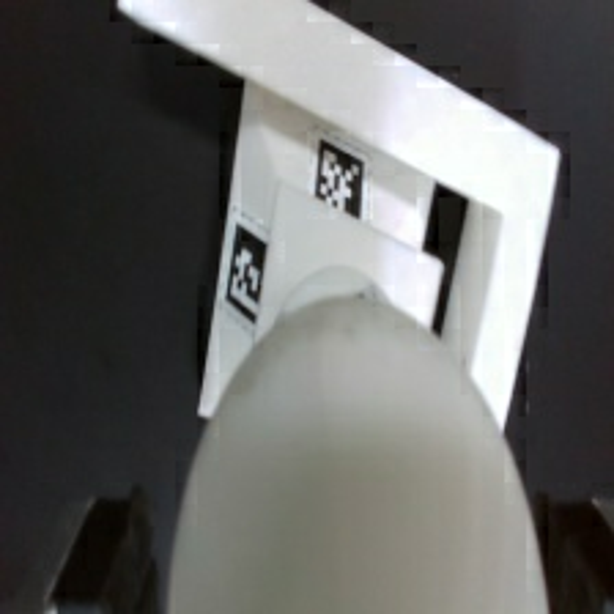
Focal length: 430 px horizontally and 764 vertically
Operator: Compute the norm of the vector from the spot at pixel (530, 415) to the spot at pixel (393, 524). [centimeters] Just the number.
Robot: 19.0
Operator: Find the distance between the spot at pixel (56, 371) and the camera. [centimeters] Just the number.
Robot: 19.3
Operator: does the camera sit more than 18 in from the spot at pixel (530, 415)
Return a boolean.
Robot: False
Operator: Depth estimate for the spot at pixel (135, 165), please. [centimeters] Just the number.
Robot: 18.5
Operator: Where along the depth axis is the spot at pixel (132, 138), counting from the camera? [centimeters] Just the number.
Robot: 18.4
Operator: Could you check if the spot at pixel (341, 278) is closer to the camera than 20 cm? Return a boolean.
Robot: True
